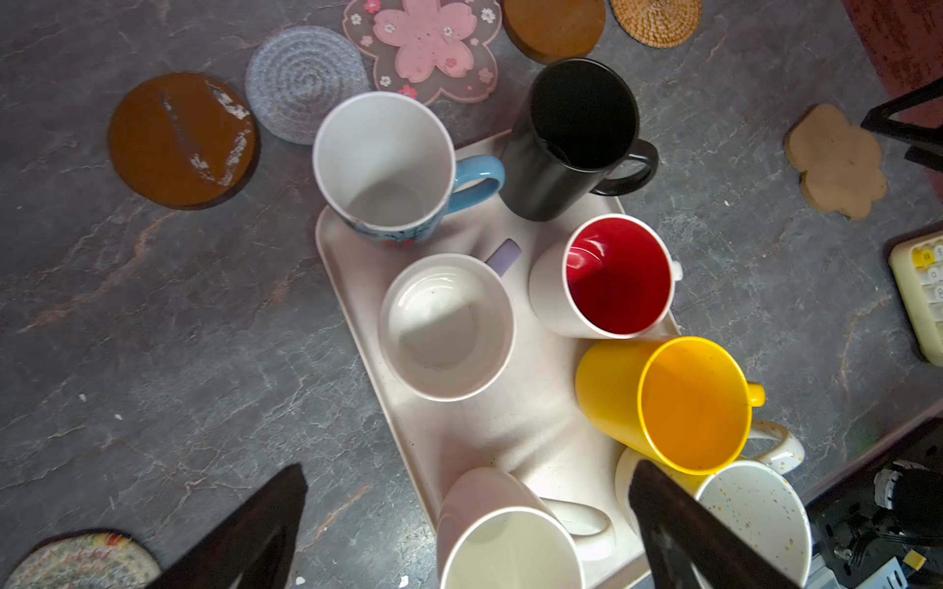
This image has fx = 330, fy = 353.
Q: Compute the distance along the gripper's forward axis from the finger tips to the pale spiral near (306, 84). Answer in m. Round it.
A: About 0.28 meters.
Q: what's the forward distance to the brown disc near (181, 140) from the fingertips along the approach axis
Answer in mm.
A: Close to 234 millimeters.
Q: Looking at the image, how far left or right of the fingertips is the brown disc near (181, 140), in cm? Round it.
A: Roughly 24 centimeters to the left for the brown disc near (181, 140).
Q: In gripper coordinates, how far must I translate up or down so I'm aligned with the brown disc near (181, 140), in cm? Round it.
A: The up/down move of the end effector in its own frame that lines it up with the brown disc near (181, 140) is 7 centimeters up.
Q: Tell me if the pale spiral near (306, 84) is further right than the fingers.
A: No
